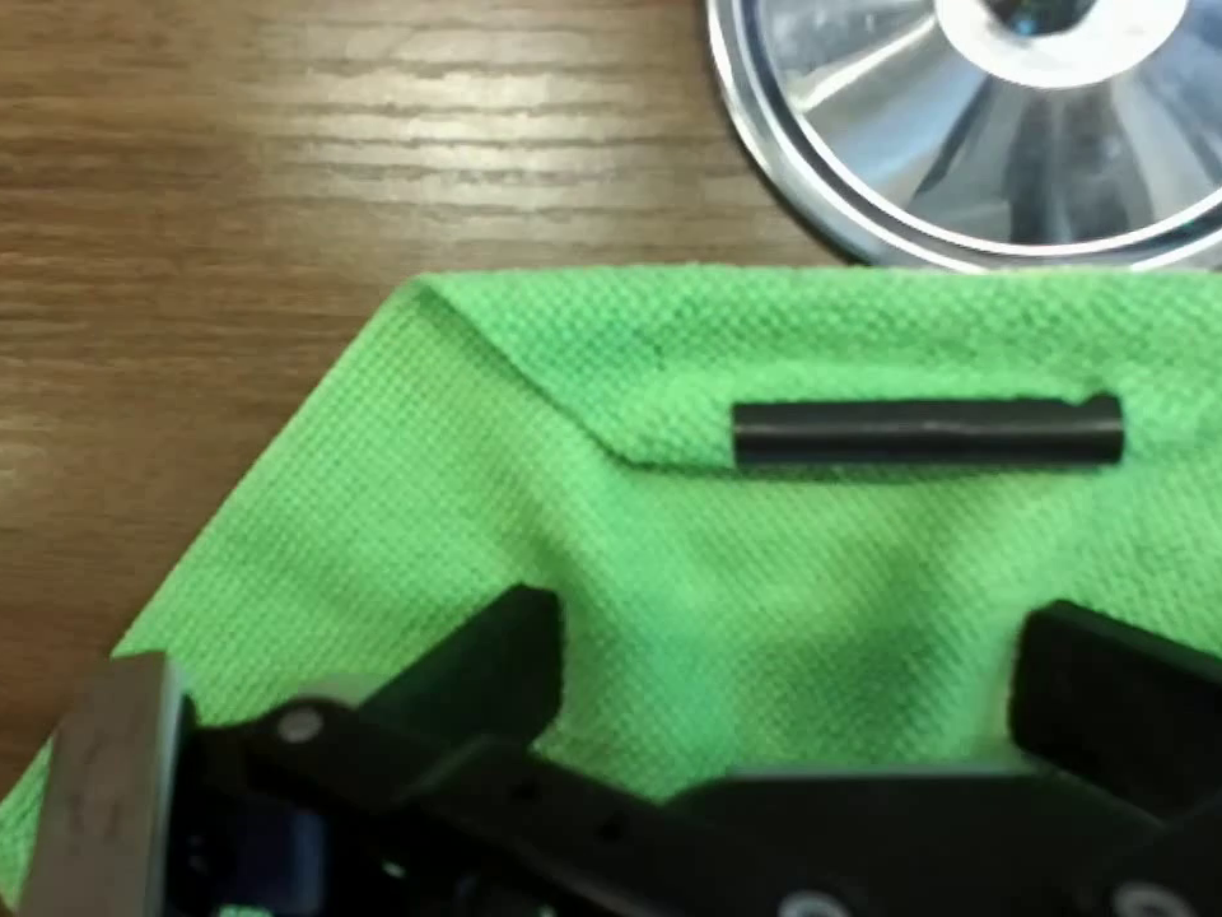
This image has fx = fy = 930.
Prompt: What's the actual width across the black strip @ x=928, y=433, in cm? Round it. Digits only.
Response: 1

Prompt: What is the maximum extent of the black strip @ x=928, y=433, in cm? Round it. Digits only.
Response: 6

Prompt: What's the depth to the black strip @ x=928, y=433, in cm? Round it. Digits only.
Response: 14

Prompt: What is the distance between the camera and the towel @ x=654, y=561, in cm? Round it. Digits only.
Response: 15

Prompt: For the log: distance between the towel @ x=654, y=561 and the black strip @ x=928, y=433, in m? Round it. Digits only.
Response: 0.05

